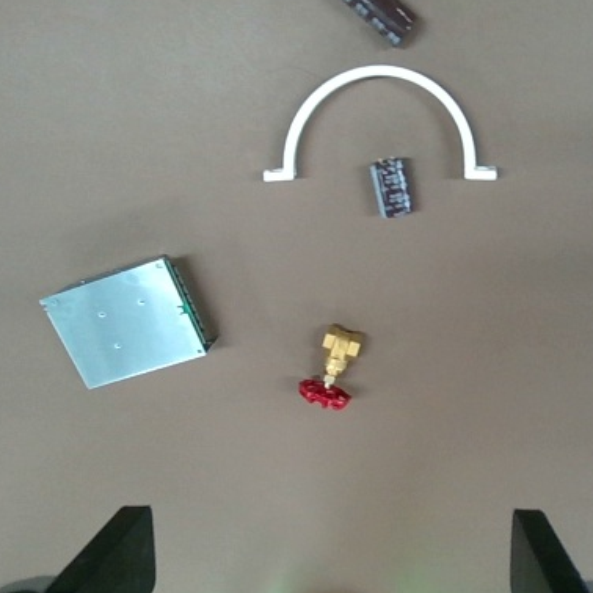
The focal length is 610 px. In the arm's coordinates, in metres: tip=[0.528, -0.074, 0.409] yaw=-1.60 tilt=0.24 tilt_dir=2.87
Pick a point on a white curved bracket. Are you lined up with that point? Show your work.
White curved bracket: pixel (476, 171)
Where the gripper would land: (384, 236)
Gap right in the image: about 0.078 m
Gap up in the image: about 0.060 m
Image right, in the arm's axes = (cos(yaw), sin(yaw)) = (cos(-1.60), sin(-1.60)) = (-0.029, -1.000)
Image up, in the arm's axes = (-sin(yaw), cos(yaw)) = (1.000, -0.029)
Move = gap right * image right + gap up * image up = 0.078 * (-0.029, -1.000) + 0.060 * (1.000, -0.029) = (0.058, -0.080) m
Goal = tip + move = (0.528, -0.074) + (0.058, -0.080) = (0.586, -0.154) m
Length of the move = sqrt(0.058^2 + (-0.080)^2) = 0.099 m
Lined up (within 0.02 m)? 0.099 >= 0.02, so no
